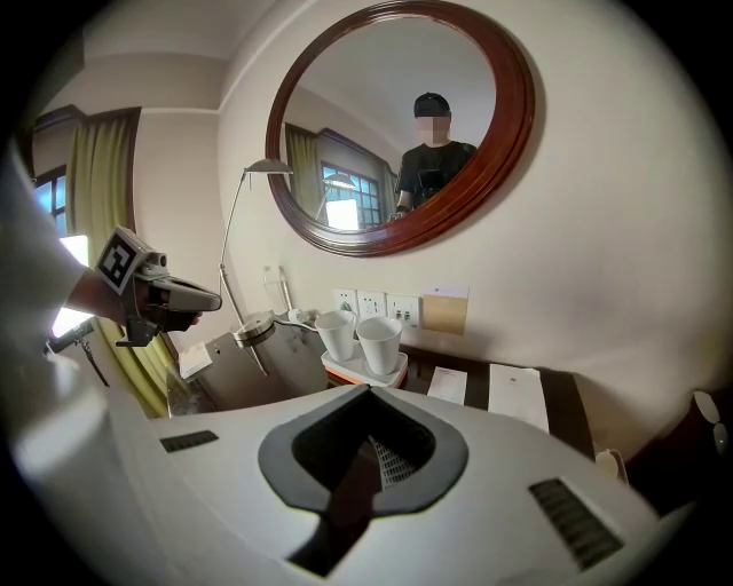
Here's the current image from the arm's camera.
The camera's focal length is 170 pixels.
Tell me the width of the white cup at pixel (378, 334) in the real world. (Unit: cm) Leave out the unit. 6.1
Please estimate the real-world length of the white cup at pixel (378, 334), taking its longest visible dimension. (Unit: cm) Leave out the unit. 11.0
